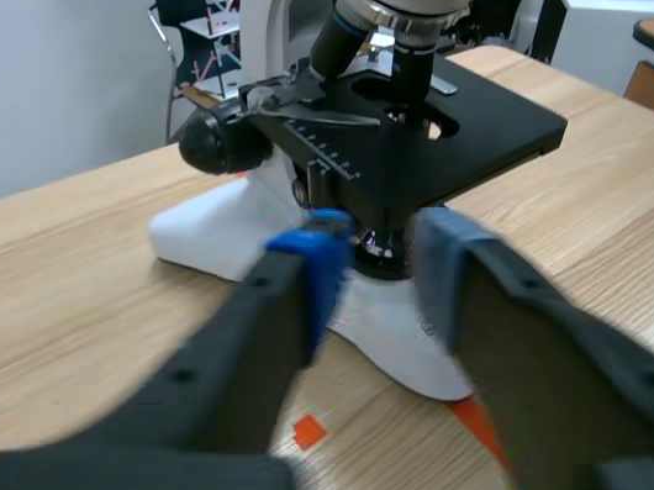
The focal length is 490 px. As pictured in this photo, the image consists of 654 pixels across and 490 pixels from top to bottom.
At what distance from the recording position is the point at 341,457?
0.32 meters

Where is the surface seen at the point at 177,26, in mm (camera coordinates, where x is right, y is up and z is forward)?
(-398, 581, 1282)

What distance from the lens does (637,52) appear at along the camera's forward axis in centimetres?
173.4

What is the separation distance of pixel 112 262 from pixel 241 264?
0.442 ft

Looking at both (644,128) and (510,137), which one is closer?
(510,137)

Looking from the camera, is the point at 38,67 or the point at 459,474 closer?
the point at 459,474

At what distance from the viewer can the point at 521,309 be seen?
0.322 feet

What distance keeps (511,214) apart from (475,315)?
16.29 inches

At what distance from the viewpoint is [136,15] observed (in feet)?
4.43

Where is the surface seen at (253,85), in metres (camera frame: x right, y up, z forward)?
(-0.043, 0.093, 0.283)

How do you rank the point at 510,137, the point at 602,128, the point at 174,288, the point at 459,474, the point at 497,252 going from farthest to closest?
the point at 602,128
the point at 174,288
the point at 459,474
the point at 510,137
the point at 497,252

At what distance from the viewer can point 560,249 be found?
1.506 feet

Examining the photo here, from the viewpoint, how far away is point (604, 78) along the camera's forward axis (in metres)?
1.81

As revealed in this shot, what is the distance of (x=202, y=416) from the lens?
0.07m

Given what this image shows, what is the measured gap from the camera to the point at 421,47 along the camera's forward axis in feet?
0.78

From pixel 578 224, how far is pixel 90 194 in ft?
1.67

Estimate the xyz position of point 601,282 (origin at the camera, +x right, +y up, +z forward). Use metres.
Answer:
(0.247, -0.033, 0.428)

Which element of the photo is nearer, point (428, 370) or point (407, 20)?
point (407, 20)

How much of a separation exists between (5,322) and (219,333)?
38.7 centimetres

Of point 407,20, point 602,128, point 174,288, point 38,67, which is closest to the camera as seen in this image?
point 407,20

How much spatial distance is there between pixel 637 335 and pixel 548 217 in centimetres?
14.9

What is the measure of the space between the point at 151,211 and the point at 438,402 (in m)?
0.33

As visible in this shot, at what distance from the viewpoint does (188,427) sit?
72 mm
